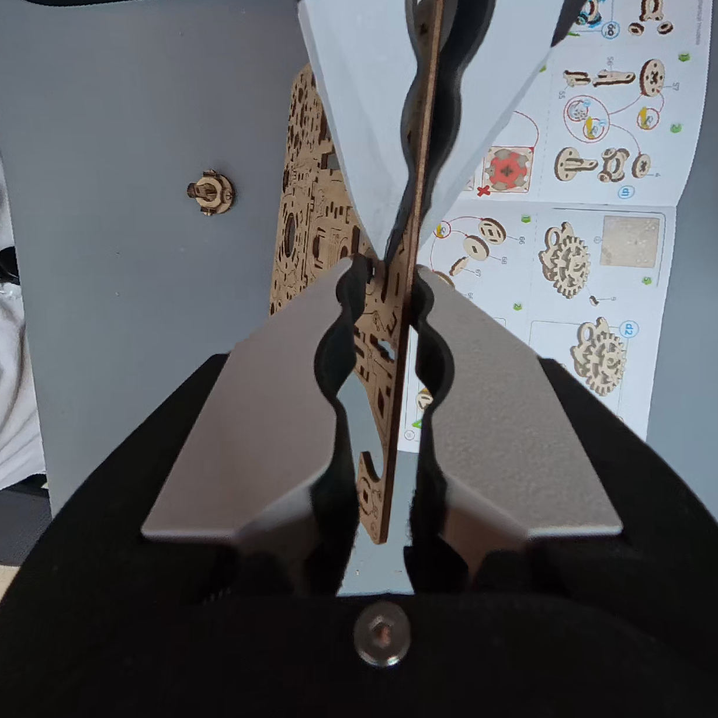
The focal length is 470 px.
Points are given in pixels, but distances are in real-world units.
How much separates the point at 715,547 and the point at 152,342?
321 millimetres

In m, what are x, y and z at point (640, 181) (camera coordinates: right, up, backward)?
(0.145, 0.093, -0.223)

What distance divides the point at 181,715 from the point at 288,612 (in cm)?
1.2

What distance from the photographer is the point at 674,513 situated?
0.217 ft

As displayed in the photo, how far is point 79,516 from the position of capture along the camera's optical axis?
72mm

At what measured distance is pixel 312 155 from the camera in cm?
19.3

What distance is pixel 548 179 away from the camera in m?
0.233

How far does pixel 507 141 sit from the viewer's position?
8.96 inches

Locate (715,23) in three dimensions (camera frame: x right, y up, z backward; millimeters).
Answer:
(176, 166, -201)

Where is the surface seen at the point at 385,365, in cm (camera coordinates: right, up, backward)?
(0.9, 0.0, -13.9)

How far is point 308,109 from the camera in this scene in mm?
204

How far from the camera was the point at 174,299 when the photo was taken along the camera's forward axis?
0.312m

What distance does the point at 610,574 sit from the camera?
0.061 metres

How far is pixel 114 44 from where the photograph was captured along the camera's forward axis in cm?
27.7

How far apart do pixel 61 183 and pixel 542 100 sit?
0.301 meters
